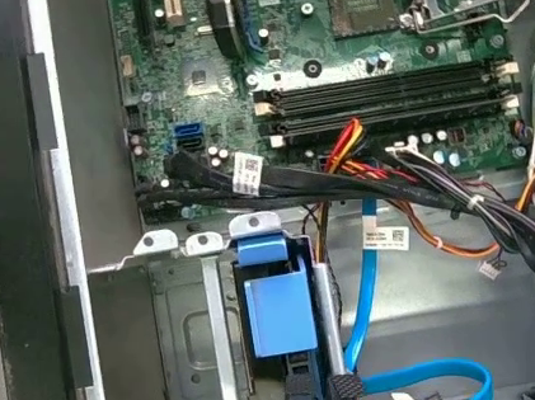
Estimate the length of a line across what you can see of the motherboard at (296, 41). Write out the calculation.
True span ≈ 24.7 cm
Opposite edges: (116, 41), (507, 41)
Span in the image = 507 - 116 = 391 px
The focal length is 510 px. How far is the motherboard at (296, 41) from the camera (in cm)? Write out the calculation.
Distance = focal length × true span / span in the image = 510 × 24.7 / 391 = 32.2 cm
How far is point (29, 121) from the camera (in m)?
0.157
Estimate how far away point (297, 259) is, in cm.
17.9
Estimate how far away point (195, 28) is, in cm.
31.7
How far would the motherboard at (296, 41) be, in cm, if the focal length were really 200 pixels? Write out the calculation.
Distance = focal length × true span / span in the image = 200 × 24.7 / 391 = 12.6 cm
